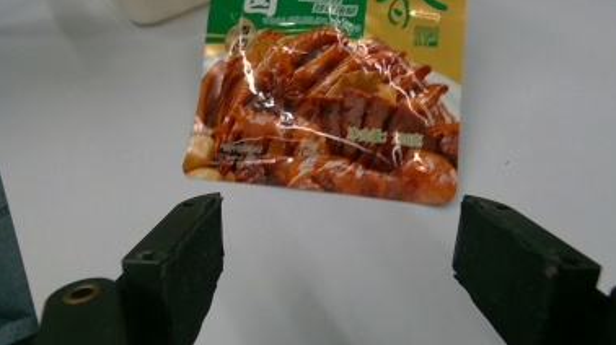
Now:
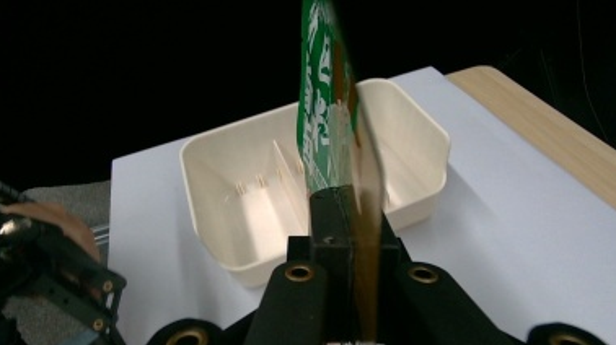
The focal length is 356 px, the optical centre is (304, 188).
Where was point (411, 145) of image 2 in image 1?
out of view
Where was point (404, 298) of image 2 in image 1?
on the gripper
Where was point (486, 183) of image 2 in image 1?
out of view
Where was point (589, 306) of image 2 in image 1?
out of view
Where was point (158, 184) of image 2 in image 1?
out of view
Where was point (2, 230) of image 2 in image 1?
out of view
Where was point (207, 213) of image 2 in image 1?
out of view
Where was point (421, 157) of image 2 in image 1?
out of view
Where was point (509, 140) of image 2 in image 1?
out of view
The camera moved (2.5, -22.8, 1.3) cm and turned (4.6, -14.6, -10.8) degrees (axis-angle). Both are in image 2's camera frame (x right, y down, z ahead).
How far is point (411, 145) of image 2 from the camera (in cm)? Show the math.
Same point in image 1: out of view, so can't triangulate
Depth by eye: about 37.7 cm
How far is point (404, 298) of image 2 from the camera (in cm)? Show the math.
Same point in image 1: it moves with the camera, so can't triangulate
Depth by eye: about 6.7 cm
